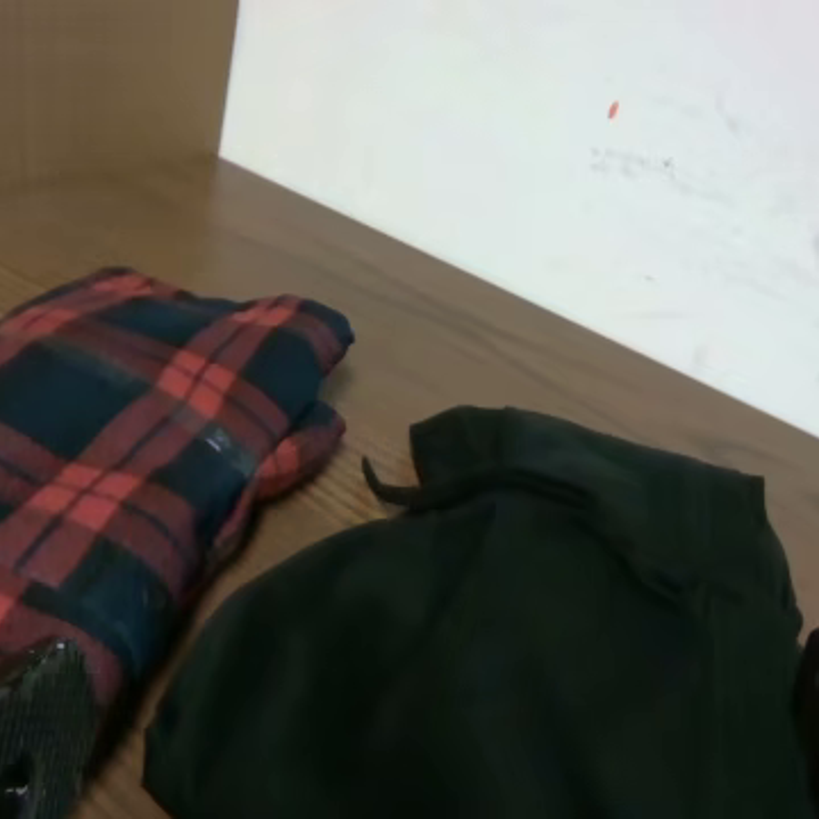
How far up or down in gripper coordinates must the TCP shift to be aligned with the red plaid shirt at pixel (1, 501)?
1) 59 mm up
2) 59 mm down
2) 59 mm down
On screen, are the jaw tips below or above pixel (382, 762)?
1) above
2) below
1) above
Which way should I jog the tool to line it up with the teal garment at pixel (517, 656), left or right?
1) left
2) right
2) right
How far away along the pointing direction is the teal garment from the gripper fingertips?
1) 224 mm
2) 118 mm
2) 118 mm
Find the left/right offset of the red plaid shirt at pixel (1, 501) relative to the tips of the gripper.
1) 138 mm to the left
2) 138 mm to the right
1) 138 mm to the left
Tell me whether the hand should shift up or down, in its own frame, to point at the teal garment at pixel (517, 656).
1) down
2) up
1) down
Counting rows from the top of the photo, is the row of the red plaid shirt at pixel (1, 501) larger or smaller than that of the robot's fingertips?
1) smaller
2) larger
1) smaller
